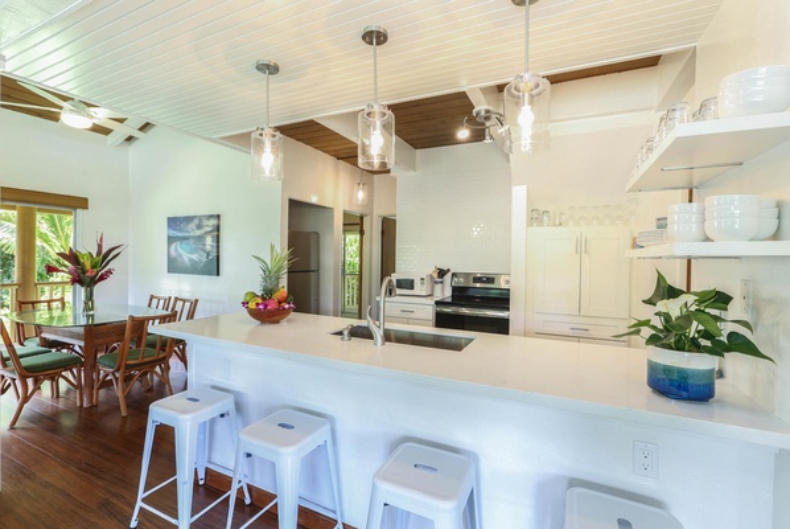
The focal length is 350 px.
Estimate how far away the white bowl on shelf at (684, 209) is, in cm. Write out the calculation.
Endpoints: (668, 209), (704, 208)
Real size ≈ 10.8 cm
Apparent size = √((704 - 668)² + (209 - 208)²) = 36 px
Distance = focal length × real size / apparent size = 350 × 10.8 / 36 = 105.0 cm
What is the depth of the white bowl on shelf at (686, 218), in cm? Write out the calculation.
Endpoints: (667, 219), (704, 218)
Real size ≈ 11.1 cm
Apparent size = √((704 - 667)² + (219 - 218)²) = 37 px
Distance = focal length × real size / apparent size = 350 × 11.1 / 37 = 105.0 cm
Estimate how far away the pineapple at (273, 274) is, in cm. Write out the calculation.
Endpoints: (270, 244), (270, 298)
Real size ≈ 35.1 cm
Apparent size = 298 - 244 = 54 px
Distance = focal length × real size / apparent size = 350 × 35.1 / 54 = 227.5 cm
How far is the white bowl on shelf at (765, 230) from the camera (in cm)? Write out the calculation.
Endpoints: (752, 239), (778, 220)
Real size ≈ 8.8 cm
Apparent size = √((778 - 752)² + (239 - 220)²) = 32 px
Distance = focal length × real size / apparent size = 350 × 8.8 / 32 = 96.3 cm
